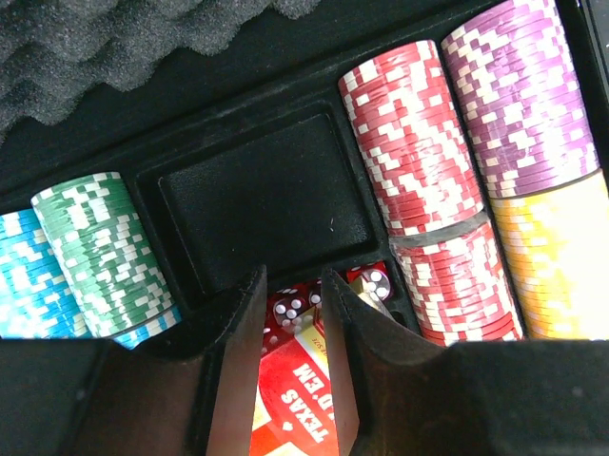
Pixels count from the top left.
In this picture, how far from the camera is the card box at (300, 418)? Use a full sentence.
Relative to the camera, the card box at (300, 418) sits at a depth of 16 cm.
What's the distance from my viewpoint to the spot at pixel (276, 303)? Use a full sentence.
The spot at pixel (276, 303) has a depth from the camera of 17 cm.
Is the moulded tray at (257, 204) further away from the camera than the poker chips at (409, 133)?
yes
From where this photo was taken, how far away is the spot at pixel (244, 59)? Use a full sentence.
From the viewpoint of this photo, the spot at pixel (244, 59) is 14 cm away.
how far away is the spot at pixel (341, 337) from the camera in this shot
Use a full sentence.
In this image, the depth of the spot at pixel (341, 337) is roughly 9 cm.
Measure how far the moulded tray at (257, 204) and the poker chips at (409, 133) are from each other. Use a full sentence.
From the moulded tray at (257, 204) to the poker chips at (409, 133) it is 8 cm.
